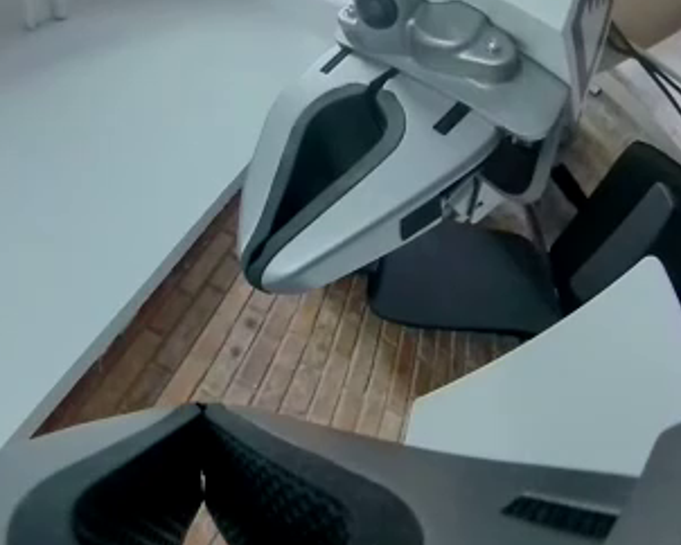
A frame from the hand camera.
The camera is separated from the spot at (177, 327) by 0.693 m.
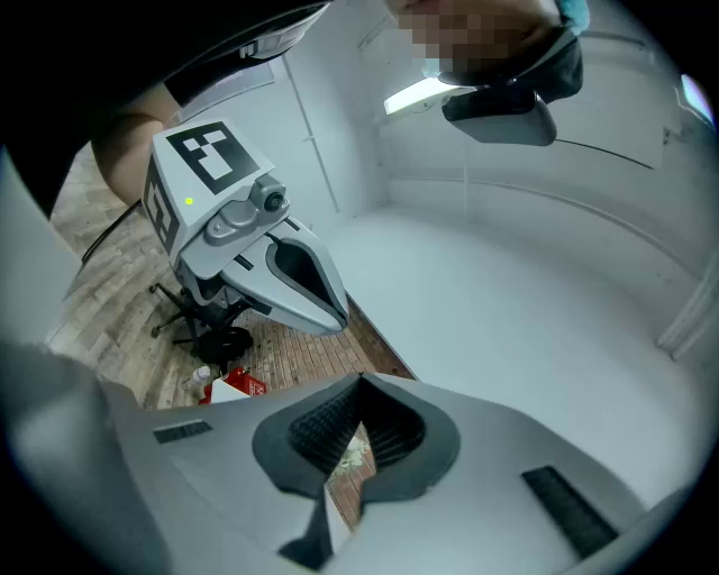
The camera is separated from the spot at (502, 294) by 0.931 m.
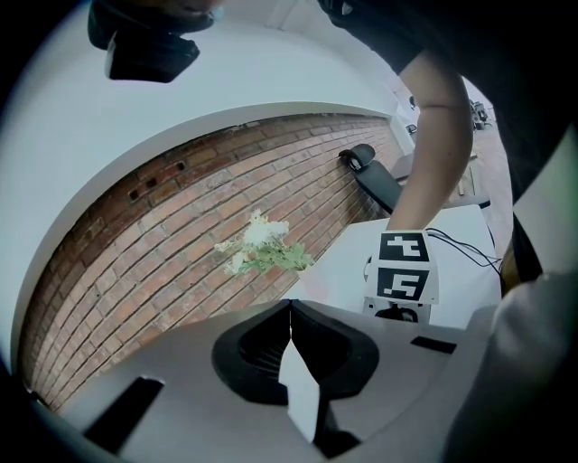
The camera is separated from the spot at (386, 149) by 1.408 m.
